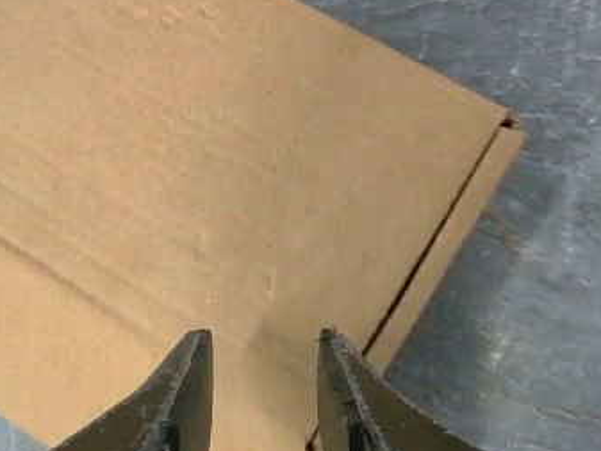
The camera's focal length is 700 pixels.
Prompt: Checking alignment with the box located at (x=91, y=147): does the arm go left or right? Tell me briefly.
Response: Hmm, left.

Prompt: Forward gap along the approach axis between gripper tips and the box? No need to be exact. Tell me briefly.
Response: That'd be 0.06 meters.

